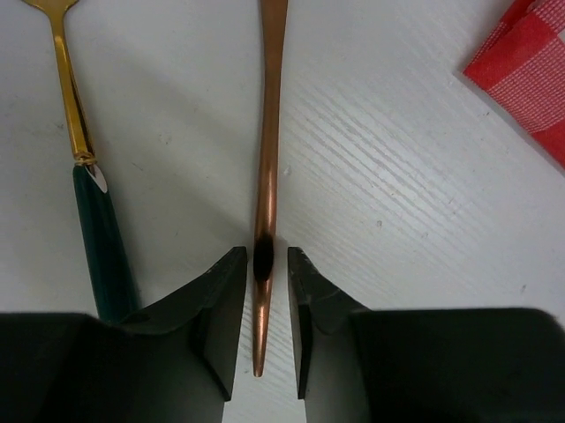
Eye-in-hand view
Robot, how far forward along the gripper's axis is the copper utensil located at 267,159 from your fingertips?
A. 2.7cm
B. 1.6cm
A.
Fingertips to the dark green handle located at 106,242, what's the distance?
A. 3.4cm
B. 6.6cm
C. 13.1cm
B.
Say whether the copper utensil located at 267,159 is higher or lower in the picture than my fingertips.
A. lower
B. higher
B.
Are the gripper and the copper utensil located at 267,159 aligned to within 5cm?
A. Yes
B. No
A.
